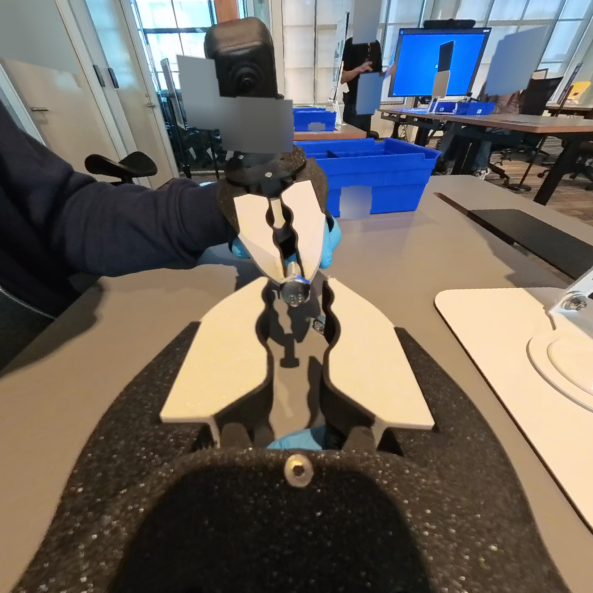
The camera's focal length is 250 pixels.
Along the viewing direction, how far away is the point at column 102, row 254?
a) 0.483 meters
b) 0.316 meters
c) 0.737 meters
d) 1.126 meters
b)
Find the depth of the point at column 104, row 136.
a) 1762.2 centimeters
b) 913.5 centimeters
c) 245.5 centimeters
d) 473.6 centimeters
c)
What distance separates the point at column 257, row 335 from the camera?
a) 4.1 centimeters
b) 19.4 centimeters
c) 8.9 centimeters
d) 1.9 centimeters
c)
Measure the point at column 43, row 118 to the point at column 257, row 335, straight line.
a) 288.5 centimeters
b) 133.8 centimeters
a)
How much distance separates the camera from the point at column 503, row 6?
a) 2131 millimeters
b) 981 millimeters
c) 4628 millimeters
c)
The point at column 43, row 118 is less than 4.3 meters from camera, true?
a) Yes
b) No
a)
